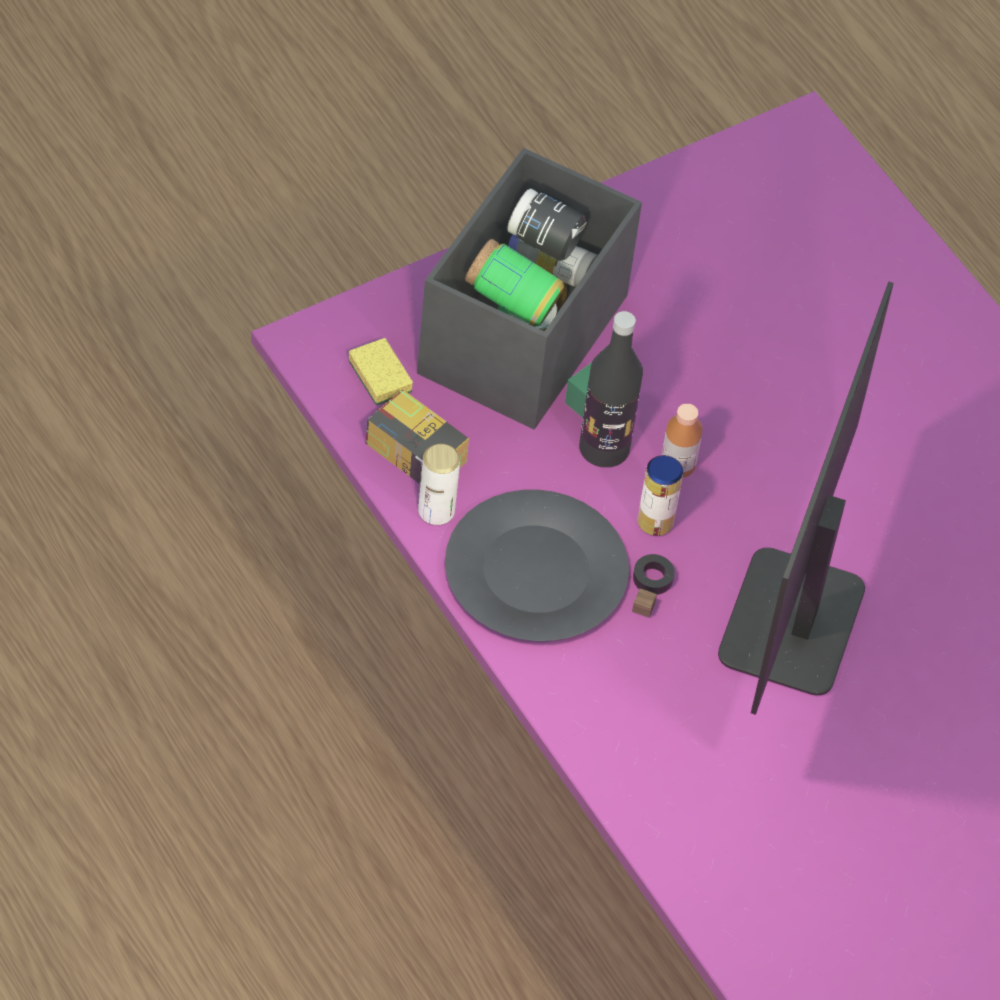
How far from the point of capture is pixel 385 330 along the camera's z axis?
545.0 cm

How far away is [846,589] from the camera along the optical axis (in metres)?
5.220

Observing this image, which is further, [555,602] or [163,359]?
[163,359]

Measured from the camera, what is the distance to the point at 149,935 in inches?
226.94

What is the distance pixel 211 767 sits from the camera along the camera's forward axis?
19.536 ft

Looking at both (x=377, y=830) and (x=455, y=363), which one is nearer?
(x=455, y=363)

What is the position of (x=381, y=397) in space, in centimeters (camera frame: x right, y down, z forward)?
(-17.5, -15.1, 535.4)

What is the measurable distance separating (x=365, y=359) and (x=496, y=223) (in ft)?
0.930

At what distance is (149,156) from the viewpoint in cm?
671.7

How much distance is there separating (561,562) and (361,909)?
0.883 metres

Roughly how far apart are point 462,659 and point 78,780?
2.235 feet

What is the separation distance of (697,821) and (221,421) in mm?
1684

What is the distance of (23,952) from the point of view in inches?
225.60

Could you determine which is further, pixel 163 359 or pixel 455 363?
pixel 163 359

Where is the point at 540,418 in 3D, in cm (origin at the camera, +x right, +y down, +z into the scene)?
(6.0, -12.1, 536.3)

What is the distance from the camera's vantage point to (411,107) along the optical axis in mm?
6834

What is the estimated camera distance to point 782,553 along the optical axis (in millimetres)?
5249
